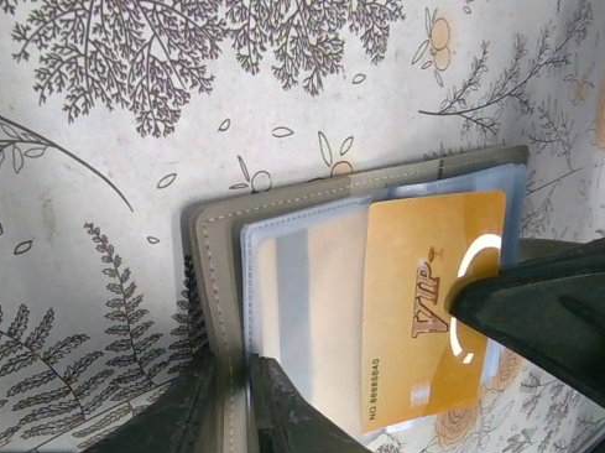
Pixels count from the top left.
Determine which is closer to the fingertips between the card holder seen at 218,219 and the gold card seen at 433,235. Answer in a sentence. I'd say the card holder.
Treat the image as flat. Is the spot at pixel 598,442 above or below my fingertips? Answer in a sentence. In the image, the spot at pixel 598,442 is below the fingertips.
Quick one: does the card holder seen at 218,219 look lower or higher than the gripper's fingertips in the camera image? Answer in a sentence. The card holder seen at 218,219 is higher in the camera image.
